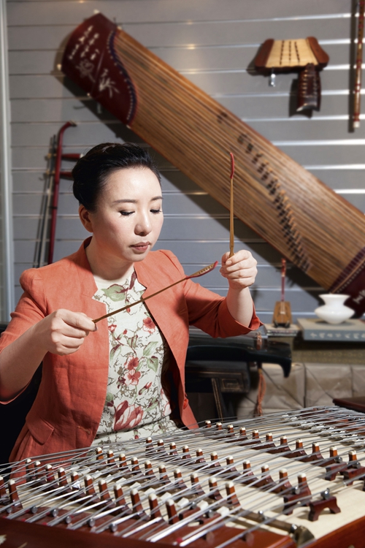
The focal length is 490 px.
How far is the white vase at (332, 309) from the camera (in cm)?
269.3
